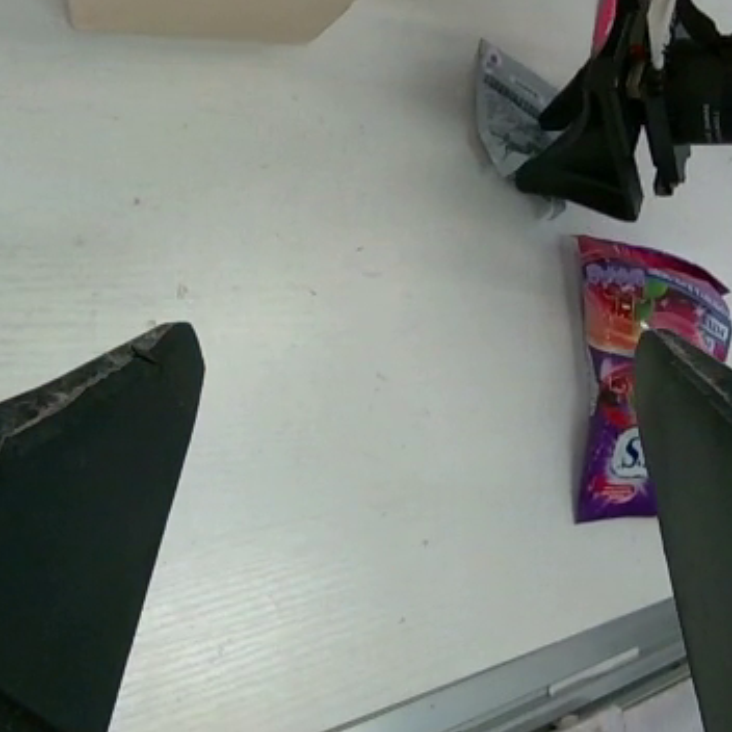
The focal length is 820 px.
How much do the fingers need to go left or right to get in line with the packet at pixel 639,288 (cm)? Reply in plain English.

Around 12.7 cm right.

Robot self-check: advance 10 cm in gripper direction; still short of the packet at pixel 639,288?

yes

